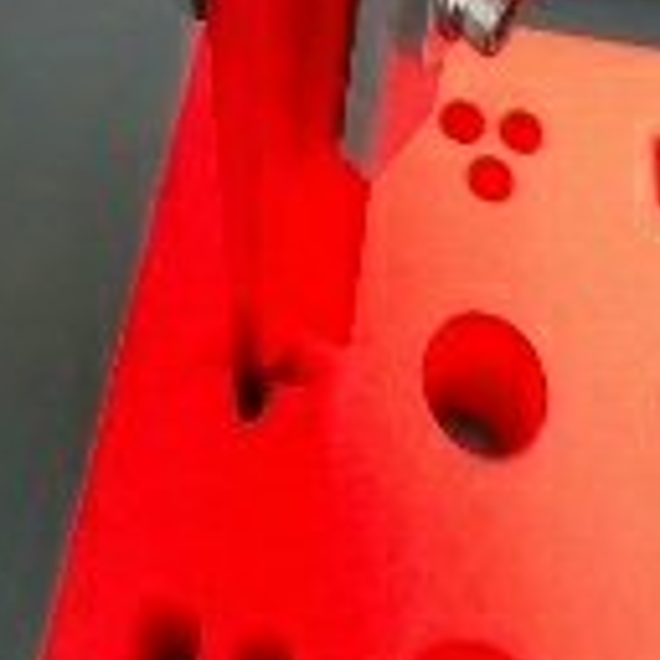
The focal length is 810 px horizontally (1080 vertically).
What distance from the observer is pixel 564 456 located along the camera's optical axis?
0.774 feet

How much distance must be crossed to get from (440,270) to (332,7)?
0.14 meters

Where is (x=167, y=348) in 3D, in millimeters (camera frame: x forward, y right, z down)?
(242, -49, 4)

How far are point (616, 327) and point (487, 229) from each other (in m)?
0.04

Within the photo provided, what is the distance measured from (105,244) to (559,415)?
0.17 m

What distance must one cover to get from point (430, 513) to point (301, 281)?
0.240 ft

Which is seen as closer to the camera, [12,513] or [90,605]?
[90,605]

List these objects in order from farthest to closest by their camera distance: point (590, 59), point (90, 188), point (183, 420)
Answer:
point (90, 188)
point (590, 59)
point (183, 420)

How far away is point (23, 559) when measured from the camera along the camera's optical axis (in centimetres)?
26.5

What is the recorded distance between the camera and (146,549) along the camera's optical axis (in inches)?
8.63

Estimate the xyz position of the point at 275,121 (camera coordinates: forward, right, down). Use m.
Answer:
(0.139, -0.010, -0.027)

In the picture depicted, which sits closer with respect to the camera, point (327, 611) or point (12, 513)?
point (327, 611)

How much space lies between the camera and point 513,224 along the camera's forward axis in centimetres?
26.5

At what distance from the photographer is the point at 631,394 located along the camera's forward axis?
0.801 feet

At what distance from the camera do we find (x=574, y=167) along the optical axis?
275 millimetres

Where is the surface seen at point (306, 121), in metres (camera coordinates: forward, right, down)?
(0.143, -0.004, -0.028)

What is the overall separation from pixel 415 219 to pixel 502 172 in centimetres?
3.5

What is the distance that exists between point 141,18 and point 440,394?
0.20 metres

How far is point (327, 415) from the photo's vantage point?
23.6 cm

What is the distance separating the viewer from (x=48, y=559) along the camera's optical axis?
266 millimetres

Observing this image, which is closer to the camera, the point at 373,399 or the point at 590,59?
the point at 373,399

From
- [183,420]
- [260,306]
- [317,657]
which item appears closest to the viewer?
[260,306]

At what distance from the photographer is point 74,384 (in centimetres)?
29.0
